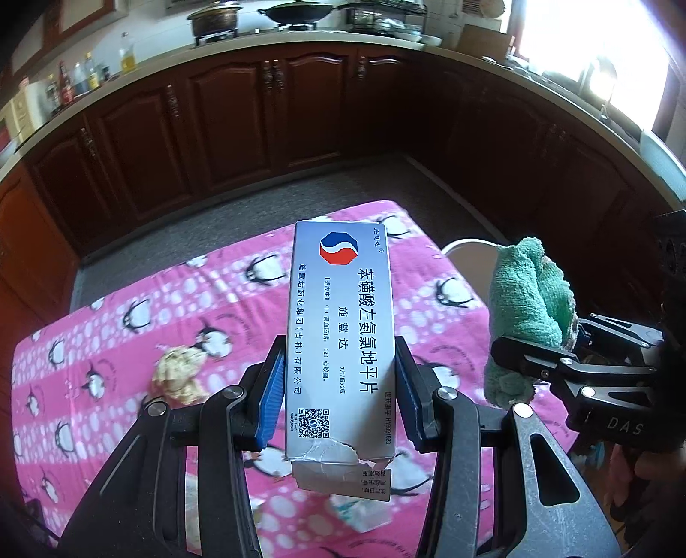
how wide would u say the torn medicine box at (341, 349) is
Approximately 1.7 in.

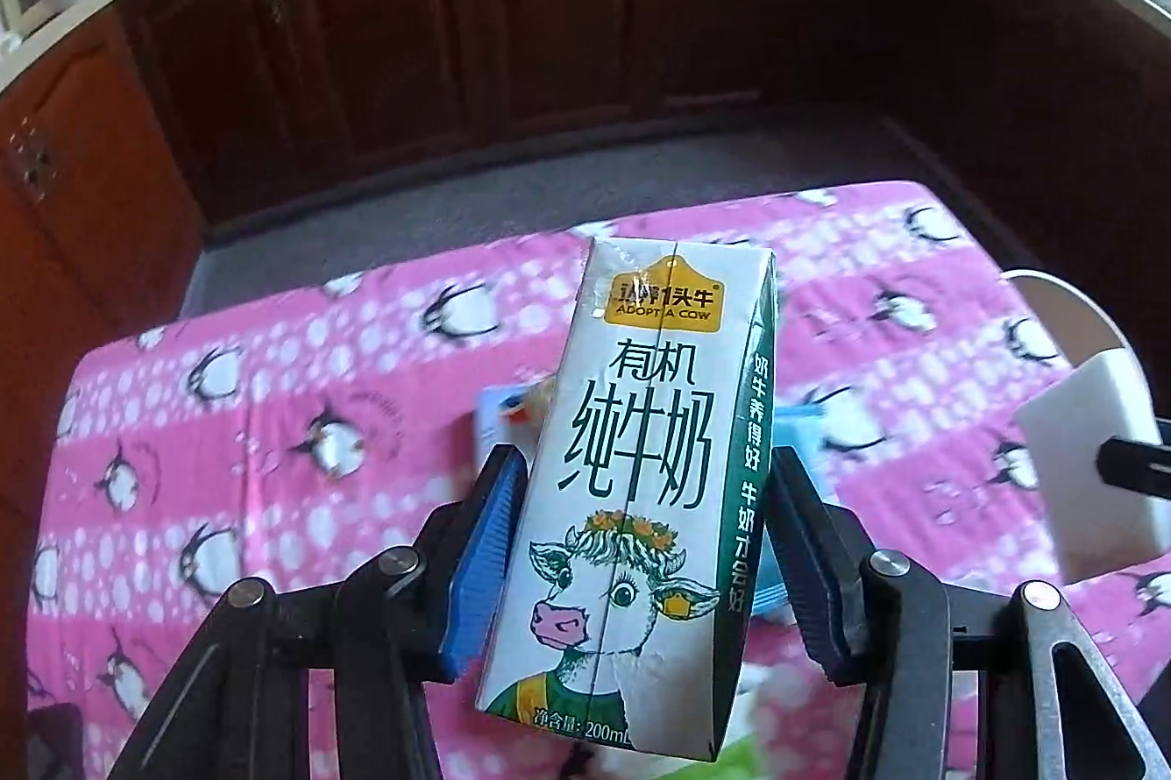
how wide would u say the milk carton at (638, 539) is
Approximately 1.8 in.

